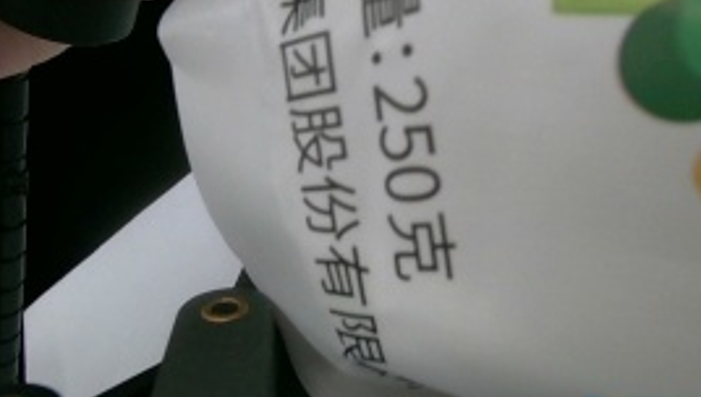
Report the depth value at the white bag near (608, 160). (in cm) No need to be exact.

5

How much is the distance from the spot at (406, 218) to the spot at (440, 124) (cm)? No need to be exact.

1

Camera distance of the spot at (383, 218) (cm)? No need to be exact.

7

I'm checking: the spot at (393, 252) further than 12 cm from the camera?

No

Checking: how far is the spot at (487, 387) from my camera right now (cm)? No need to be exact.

6

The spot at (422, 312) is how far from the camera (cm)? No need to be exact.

7

